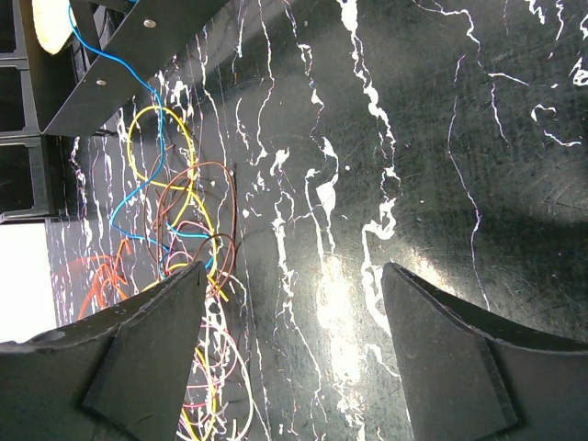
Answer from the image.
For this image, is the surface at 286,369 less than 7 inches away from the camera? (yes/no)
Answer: No.
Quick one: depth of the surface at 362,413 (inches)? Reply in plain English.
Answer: Looking through the camera, the surface at 362,413 is about 8.7 inches away.
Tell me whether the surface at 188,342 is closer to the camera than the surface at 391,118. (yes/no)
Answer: Yes.
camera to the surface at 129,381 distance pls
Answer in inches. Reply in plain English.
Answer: The photo places the surface at 129,381 at a depth of 3.2 inches.
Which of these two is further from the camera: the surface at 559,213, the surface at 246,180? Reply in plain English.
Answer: Out of the surface at 559,213 and the surface at 246,180, the one further from the camera is the surface at 246,180.
